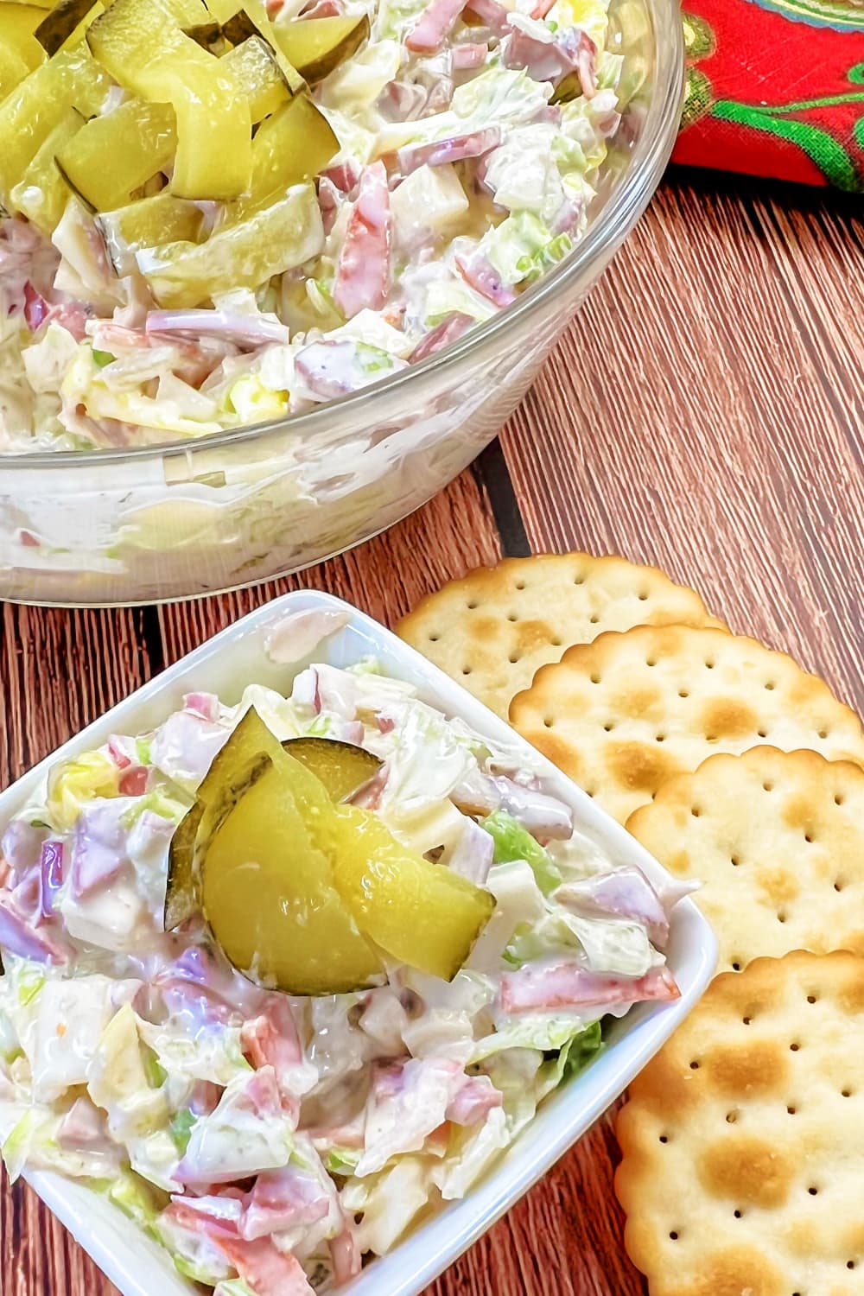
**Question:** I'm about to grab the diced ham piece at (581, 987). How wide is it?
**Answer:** 8 mm.

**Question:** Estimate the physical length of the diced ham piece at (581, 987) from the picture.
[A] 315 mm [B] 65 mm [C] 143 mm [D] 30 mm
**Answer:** [D] 30 mm

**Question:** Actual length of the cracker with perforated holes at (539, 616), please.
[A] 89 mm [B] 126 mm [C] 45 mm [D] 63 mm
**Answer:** [D] 63 mm

